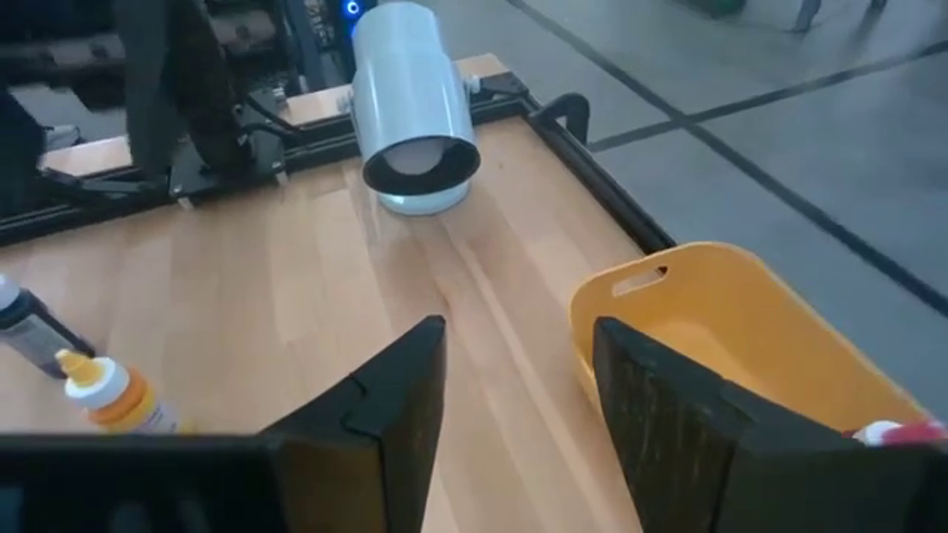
the small dark bottle lateral displacement from the gripper axis (m; positive means left) = +0.339
the small dark bottle along-axis offset from the gripper tips (m) = 0.221
